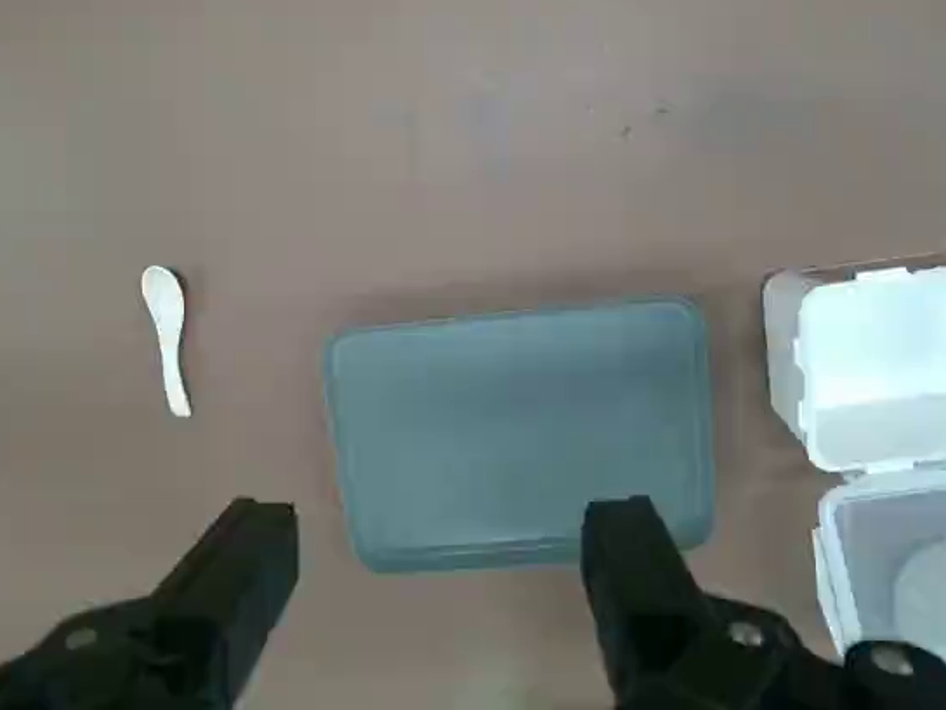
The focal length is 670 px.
<question>Width across the dark grey tray, please. Answer in centimeters. Round it. Number only.</question>
<answer>25</answer>
<question>What's the camera's distance to the dark grey tray in centimeters? Round it. Number only.</question>
<answer>63</answer>
<question>What would a ruler say the dark grey tray is, lengthwise in centimeters? Round it. Number only.</question>
<answer>36</answer>
